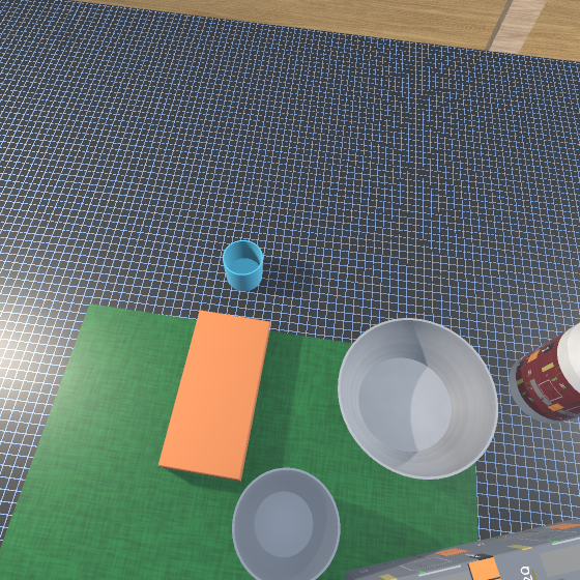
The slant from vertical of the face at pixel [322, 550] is 12°.
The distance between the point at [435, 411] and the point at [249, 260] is 0.242 m.
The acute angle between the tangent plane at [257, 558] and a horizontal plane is 72°.
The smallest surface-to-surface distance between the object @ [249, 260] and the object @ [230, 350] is 0.037 m.
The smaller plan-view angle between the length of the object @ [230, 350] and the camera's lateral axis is 81°.
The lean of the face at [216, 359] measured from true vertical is 90°.
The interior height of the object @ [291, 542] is 0.059 m.
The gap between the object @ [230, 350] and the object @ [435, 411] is 0.073 m.
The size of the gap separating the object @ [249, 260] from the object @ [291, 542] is 0.183 m.
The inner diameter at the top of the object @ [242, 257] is 0.038 m.
